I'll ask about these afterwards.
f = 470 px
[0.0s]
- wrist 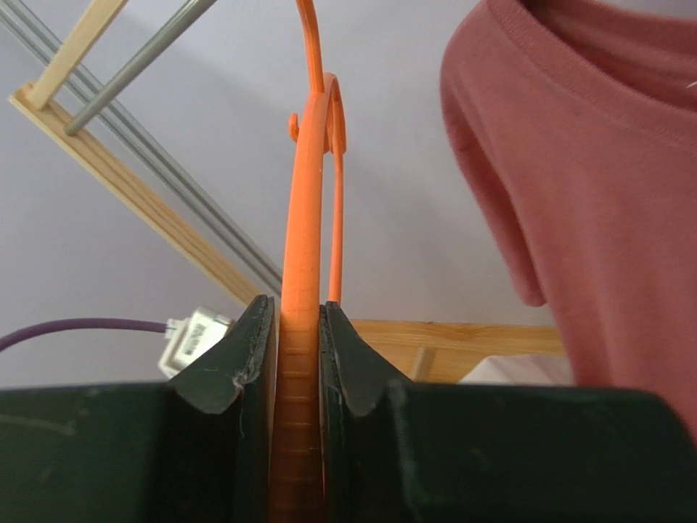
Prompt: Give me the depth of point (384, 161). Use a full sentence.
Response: The depth of point (384, 161) is 54.9cm.

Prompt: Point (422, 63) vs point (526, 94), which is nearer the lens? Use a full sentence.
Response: In the comparison between point (422, 63) and point (526, 94), the closer to the camera is point (526, 94).

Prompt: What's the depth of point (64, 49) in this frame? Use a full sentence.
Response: The depth of point (64, 49) is 28.6cm.

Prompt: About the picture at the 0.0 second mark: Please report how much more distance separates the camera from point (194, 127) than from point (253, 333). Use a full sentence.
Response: The range offset of point (194, 127) beyond point (253, 333) is 52.3cm.

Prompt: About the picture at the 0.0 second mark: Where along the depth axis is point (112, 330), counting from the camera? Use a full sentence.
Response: Looking through the camera, point (112, 330) is about 68.0cm away.

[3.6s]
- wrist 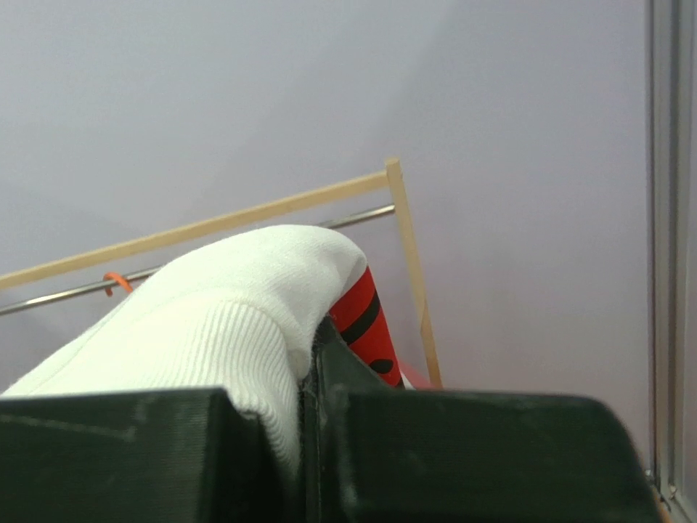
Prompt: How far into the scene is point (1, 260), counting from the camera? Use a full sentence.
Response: The camera is separated from point (1, 260) by 68.2cm.

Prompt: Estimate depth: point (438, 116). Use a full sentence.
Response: The camera sees point (438, 116) at a depth of 59.1cm.

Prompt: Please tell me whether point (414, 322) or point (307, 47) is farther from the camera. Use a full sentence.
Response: Comparing point (307, 47) and point (414, 322), the more distant object is point (414, 322).

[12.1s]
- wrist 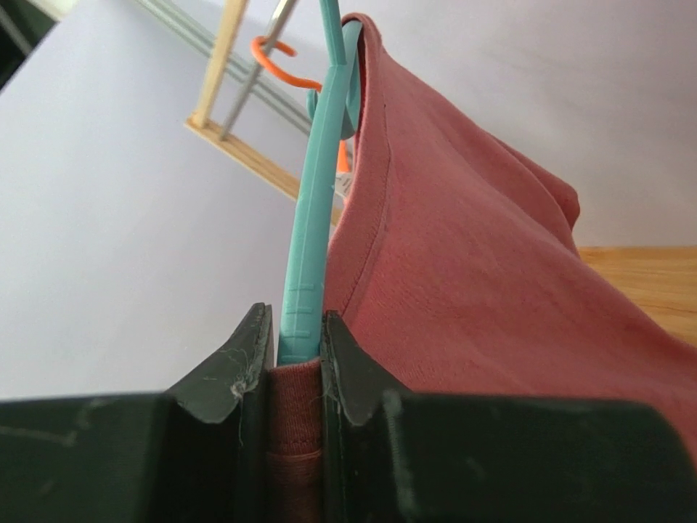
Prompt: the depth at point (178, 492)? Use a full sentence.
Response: From the lens, point (178, 492) is about 4.2cm away.

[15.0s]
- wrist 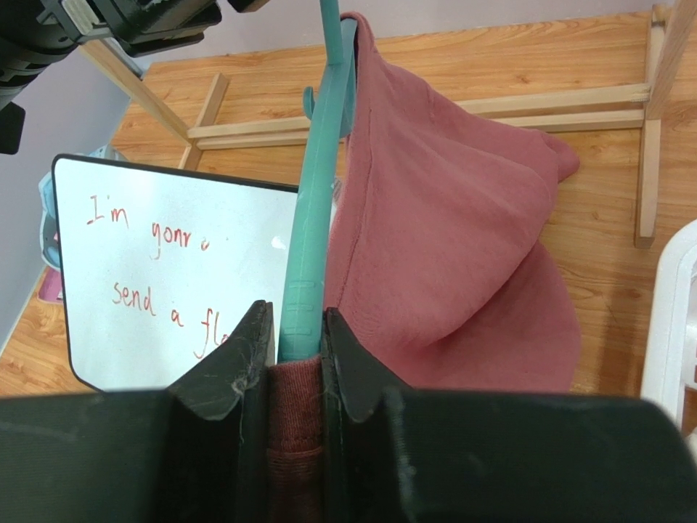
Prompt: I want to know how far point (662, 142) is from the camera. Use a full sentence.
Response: The camera is separated from point (662, 142) by 48.6cm.

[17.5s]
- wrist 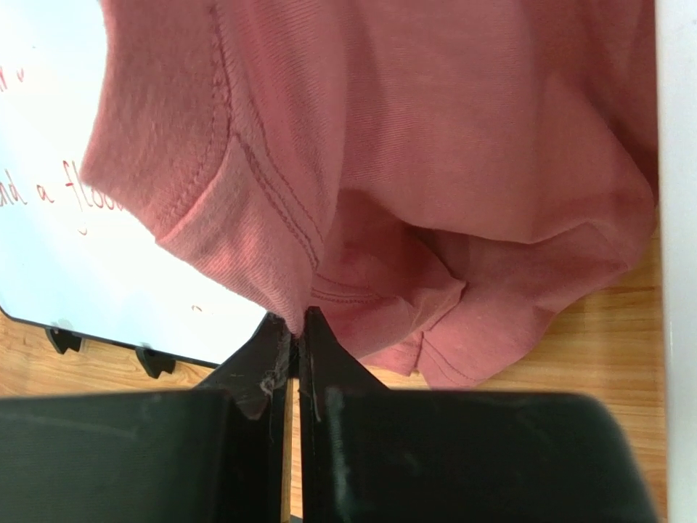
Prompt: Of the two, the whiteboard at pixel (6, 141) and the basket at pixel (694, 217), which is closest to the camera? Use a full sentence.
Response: Measured from the camera, the closer of the whiteboard at pixel (6, 141) and the basket at pixel (694, 217) is the basket.

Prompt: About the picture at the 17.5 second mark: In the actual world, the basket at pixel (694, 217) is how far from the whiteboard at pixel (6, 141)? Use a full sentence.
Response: The actual distance between the basket at pixel (694, 217) and the whiteboard at pixel (6, 141) is close to 42.1cm.

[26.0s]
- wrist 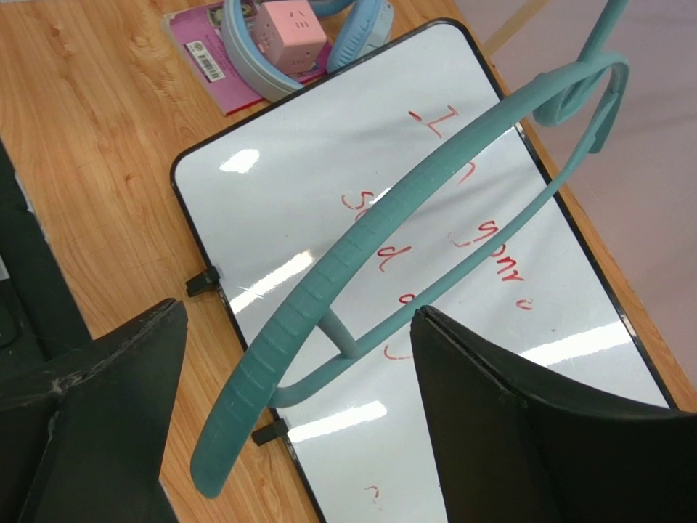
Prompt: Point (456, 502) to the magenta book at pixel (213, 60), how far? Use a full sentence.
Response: Going straight from point (456, 502) to the magenta book at pixel (213, 60) covers 53.1cm.

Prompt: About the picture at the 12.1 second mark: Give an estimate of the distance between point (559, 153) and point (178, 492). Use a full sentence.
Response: The 3D distance between point (559, 153) and point (178, 492) comes to 66.7cm.

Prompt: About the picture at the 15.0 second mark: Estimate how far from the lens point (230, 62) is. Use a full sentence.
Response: Point (230, 62) appears at a camera distance of 80.2cm.

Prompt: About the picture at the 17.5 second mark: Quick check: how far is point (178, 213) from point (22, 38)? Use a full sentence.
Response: Measured in 3D, the distance from point (178, 213) to point (22, 38) is 27.2cm.

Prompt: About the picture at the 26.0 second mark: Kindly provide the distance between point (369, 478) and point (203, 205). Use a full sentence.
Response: The distance of point (369, 478) from point (203, 205) is about 28.1cm.

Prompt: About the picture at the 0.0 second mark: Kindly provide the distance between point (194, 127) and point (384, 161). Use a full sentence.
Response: Taking depth into account, point (194, 127) and point (384, 161) are 27.8cm apart.

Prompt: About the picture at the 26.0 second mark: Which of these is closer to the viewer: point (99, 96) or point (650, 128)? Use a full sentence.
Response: From the camera's viewpoint, the closer of point (99, 96) and point (650, 128) is point (99, 96).

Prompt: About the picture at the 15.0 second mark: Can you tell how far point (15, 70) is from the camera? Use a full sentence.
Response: Point (15, 70) lies at roughly 15.8cm from the camera.

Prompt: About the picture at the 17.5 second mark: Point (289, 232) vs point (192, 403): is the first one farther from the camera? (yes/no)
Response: Yes.

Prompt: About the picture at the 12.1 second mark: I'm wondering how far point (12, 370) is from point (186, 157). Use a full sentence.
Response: The direct distance between point (186, 157) and point (12, 370) works out to 49.0cm.

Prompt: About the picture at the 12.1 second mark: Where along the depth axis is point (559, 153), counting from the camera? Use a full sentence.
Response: The camera sees point (559, 153) at a depth of 62.4cm.

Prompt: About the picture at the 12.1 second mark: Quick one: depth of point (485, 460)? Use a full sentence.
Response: The distance between the camera and point (485, 460) comes out to 3.2cm.

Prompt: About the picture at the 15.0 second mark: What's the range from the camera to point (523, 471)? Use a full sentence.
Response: The range from the camera to point (523, 471) is 3.2cm.

